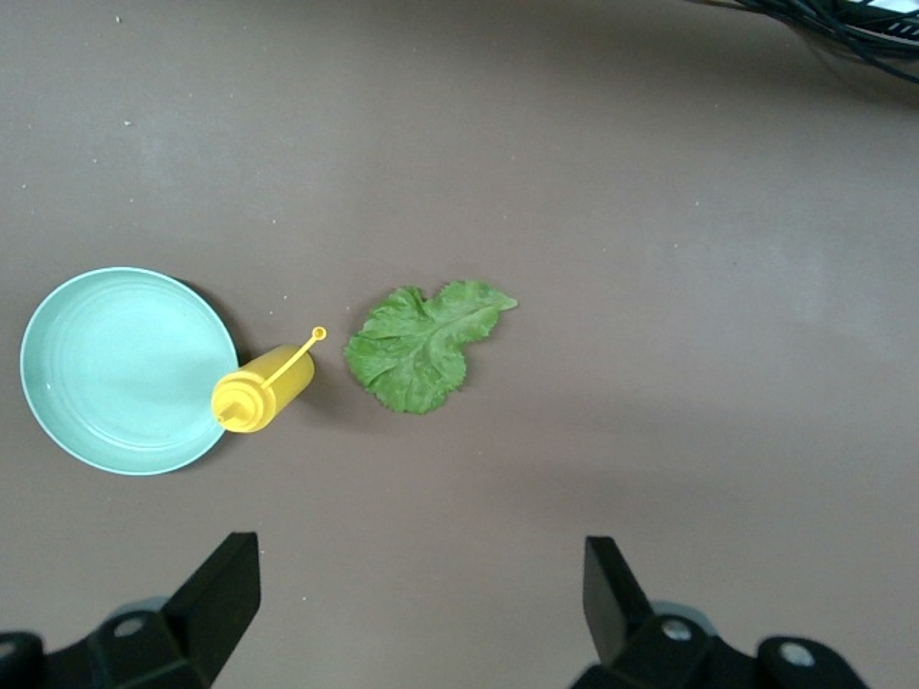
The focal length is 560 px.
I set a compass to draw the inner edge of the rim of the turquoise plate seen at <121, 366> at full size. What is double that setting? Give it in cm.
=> 18.3
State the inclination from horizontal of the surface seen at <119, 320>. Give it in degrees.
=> 3
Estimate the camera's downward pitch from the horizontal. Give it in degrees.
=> 81
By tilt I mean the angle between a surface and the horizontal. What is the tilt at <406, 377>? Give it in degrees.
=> 6
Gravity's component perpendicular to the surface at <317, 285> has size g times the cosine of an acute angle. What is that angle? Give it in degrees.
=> 0
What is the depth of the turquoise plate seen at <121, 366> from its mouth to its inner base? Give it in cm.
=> 1.9
